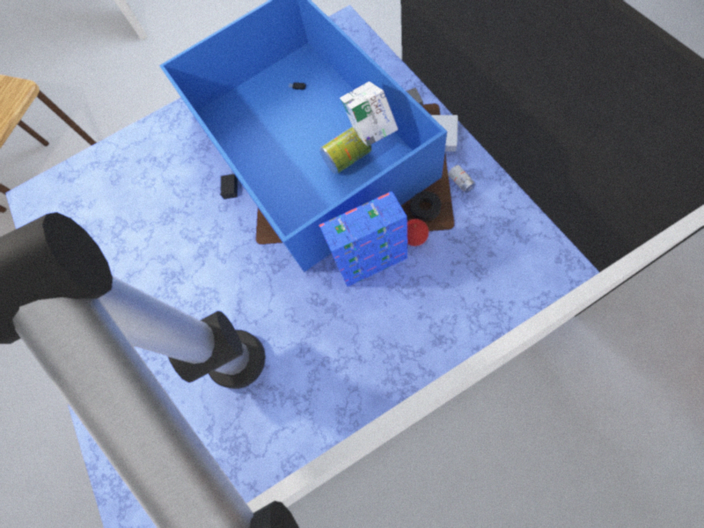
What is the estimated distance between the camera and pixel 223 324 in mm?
762

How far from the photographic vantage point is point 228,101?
1.195m

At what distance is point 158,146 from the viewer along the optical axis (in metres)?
1.175

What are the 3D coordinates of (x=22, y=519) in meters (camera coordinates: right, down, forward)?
(-1.143, 0.886, 1.480)

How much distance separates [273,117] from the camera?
1.154m

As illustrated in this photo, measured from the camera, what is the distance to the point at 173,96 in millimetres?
2120

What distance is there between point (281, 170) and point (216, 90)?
0.324 metres

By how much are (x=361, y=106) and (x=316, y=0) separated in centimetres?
173.7

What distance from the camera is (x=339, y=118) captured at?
1.125 m

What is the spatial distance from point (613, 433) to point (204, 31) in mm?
2562

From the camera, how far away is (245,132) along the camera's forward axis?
1.147 m

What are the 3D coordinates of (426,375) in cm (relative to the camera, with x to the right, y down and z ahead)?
(15.1, 22.6, 86.7)

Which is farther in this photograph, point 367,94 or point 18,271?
point 367,94

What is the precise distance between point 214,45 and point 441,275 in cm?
80.5

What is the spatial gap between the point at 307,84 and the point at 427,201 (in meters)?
0.493

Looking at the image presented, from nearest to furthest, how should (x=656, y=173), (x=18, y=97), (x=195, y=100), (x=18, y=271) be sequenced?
(x=18, y=271), (x=656, y=173), (x=195, y=100), (x=18, y=97)

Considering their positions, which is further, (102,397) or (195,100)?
(195,100)

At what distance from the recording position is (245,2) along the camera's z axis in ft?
7.567

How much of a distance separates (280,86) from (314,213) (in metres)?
0.421

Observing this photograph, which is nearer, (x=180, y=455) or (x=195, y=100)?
(x=180, y=455)

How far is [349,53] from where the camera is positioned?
1032mm

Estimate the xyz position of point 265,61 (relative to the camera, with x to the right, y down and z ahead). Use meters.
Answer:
(-0.244, -0.571, 1.201)

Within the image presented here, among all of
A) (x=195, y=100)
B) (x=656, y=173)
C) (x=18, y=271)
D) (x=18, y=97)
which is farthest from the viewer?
(x=18, y=97)
